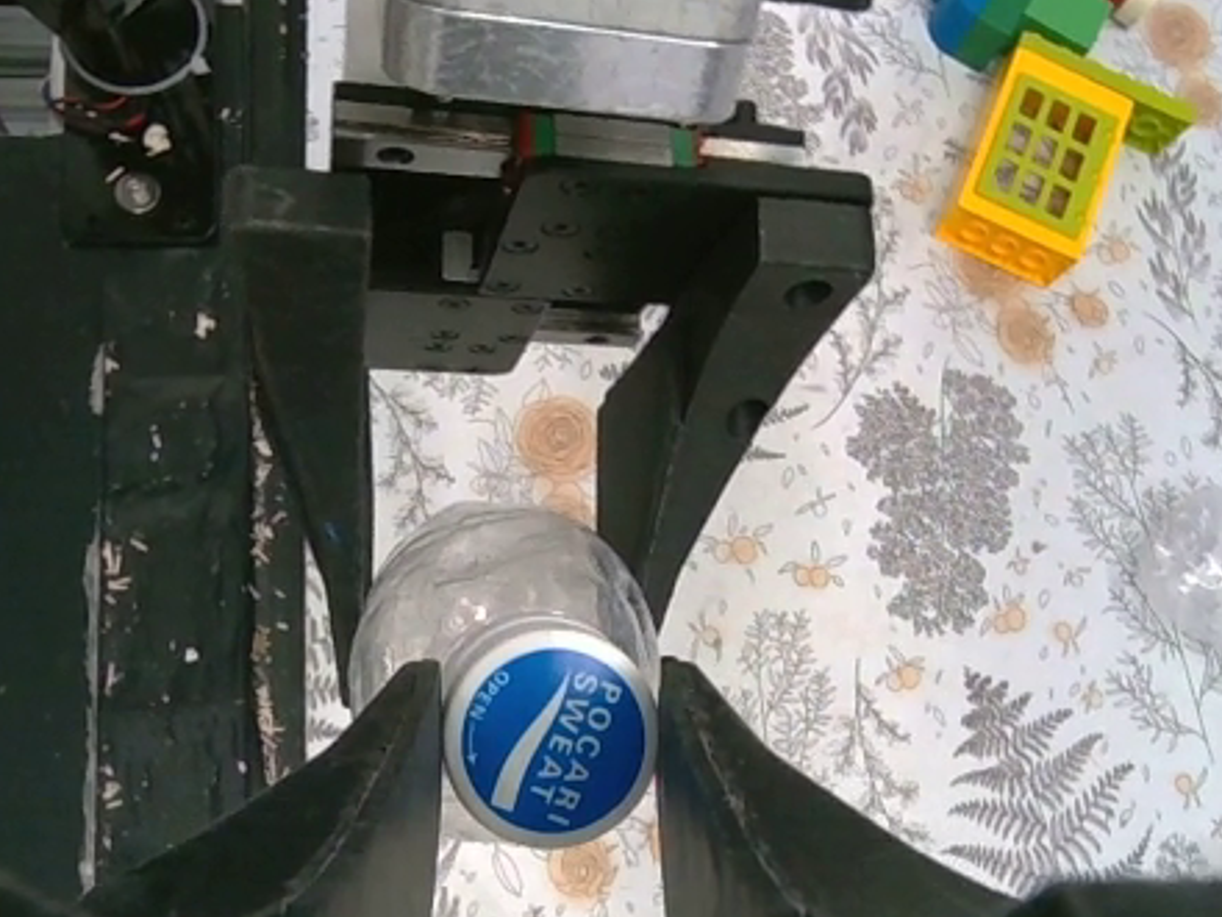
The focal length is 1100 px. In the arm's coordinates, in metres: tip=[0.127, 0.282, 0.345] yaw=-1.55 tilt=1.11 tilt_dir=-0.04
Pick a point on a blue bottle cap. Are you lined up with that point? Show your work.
Blue bottle cap: at (551, 734)
Where the gripper would land if lowered straight down: (554, 683)
Gap right in the picture ≈ -0.001 m
Gap up in the picture ≈ -0.007 m
Picture right, in the arm's axes = (cos(yaw), sin(yaw)) = (cos(-1.55), sin(-1.55)) = (0.021, -1.000)
Picture up, in the arm's axes = (-sin(yaw), cos(yaw)) = (1.000, 0.021)
Move = gap right · picture right + gap up · picture up = -0.001 · (0.021, -1.000) + (-0.007) · (1.000, 0.021) = (-0.007, 0.001) m
Goal = tip + move = (0.127, 0.282) + (-0.007, 0.001) = (0.120, 0.283) m
Distance to move = √((-0.007)² + 0.001²) = 0.007 m
Lined up (within 0.02 m)? 0.007 < 0.02, so yes
